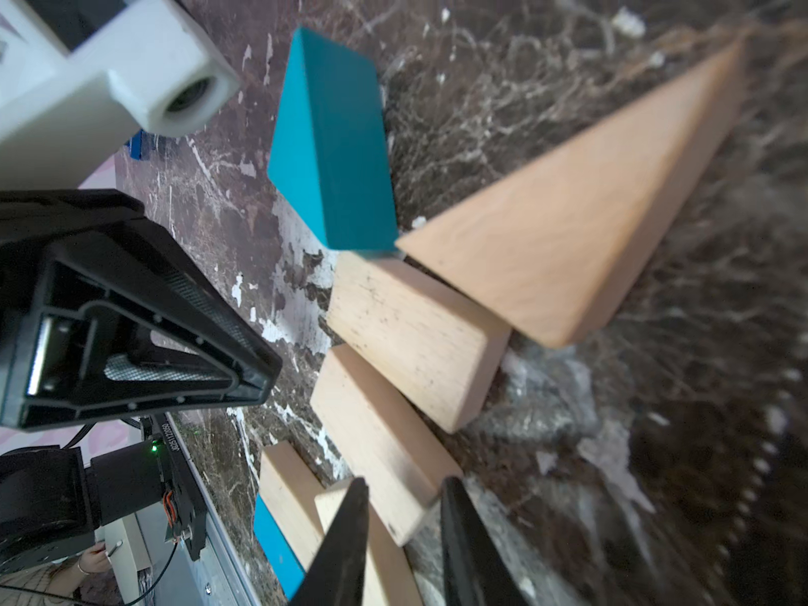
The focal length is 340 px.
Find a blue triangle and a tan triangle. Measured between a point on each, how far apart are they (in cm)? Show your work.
Blue triangle: pixel (330, 158), depth ≈ 9.5 cm
Tan triangle: pixel (545, 245), depth ≈ 5.3 cm
Difference across the image ≈ 5.2 cm
Depth difference = 9.5 - 5.3 = 4.2 cm
Total distance = sqrt(difference across the image^2 + depth difference^2) = sqrt(5.2^2 + 4.2^2) = 6.7 cm
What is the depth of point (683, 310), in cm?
6.5
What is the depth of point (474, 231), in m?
0.062
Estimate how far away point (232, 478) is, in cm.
26.0
